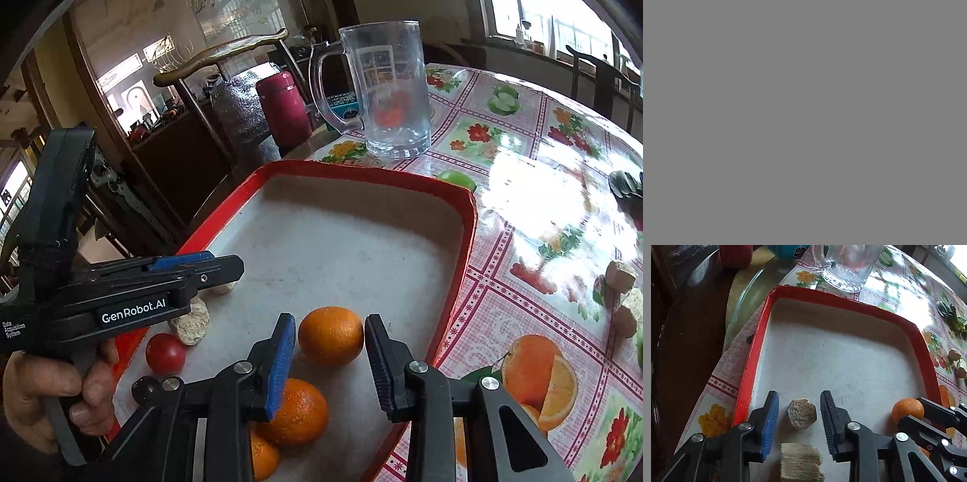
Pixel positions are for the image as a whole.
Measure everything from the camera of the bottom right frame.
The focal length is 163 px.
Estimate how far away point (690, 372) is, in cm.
15.8
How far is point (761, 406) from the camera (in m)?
0.127
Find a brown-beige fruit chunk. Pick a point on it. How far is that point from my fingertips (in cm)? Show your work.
Where the fingertips would meet: pixel (798, 396), depth ≈ 13.1 cm
Brown-beige fruit chunk: pixel (801, 413), depth ≈ 11.3 cm
Forward = object depth - fingertip depth = 11.3 - 13.1 = -1.8 cm
Right of the fingertips ≈ 0.3 cm
Down from the fingertips ≈ 0.9 cm
Distance = sqrt(forward^2 + right^2 + down^2) = sqrt((-1.8)^2 + 0.3^2 + 0.9^2) = 2.0 cm
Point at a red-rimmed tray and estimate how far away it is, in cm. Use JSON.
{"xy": [916, 338], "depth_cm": 18.4}
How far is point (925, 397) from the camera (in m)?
0.151
